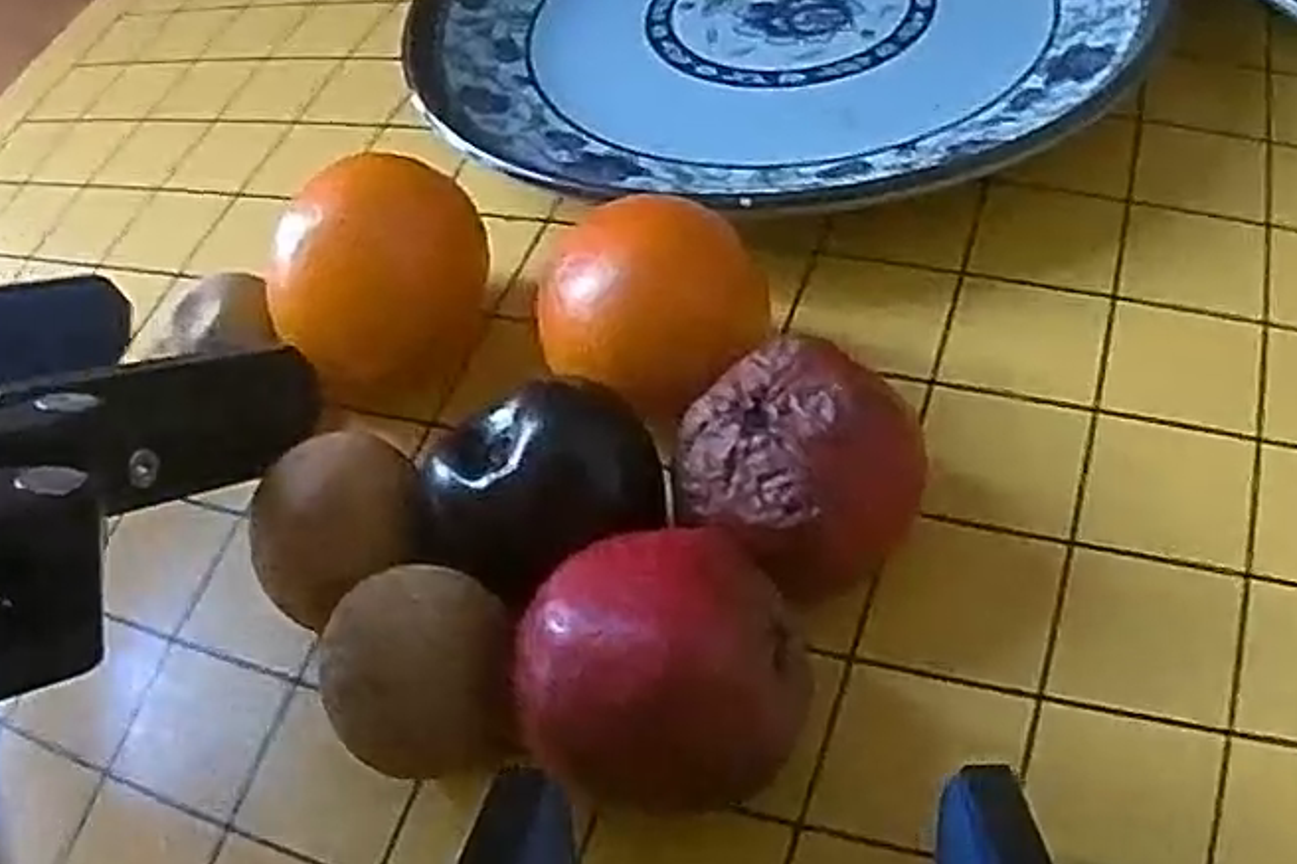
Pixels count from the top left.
<question>Compared with the pomegranate, is the empty blue-patterned plate at pixel (789, 8) down or up in the picture?</question>
<answer>Up.</answer>
<question>In the robot's view, is the pomegranate wider than 20 millimetres? (yes/no)</question>
<answer>Yes.</answer>
<question>Quick one: is the pomegranate farther from the lens than the empty blue-patterned plate at pixel (789, 8), or closer?</question>
<answer>Closer.</answer>
